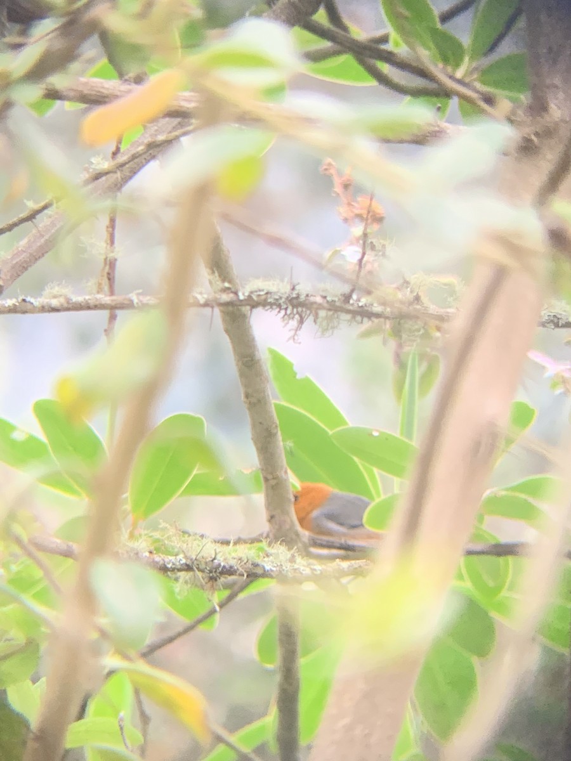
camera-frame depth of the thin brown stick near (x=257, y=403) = 38.4 inches
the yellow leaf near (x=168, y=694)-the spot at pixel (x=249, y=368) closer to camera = the yellow leaf near (x=168, y=694)
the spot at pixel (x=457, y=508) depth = 20.3 inches
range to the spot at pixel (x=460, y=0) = 38.0 inches
